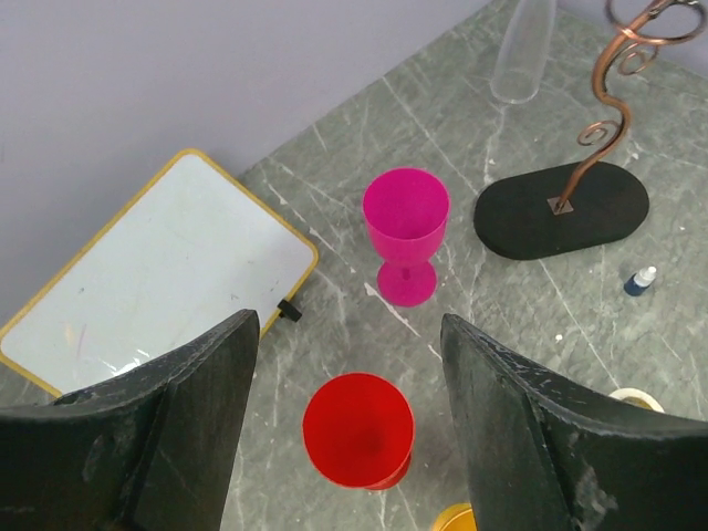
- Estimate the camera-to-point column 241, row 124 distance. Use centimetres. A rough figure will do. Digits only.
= 61
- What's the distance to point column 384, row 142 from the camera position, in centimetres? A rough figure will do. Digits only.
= 66
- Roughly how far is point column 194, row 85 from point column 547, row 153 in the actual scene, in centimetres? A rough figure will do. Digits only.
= 48
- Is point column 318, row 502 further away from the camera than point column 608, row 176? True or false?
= false
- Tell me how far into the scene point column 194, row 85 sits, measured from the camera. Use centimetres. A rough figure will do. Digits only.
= 53
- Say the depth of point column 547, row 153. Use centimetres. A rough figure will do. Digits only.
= 62
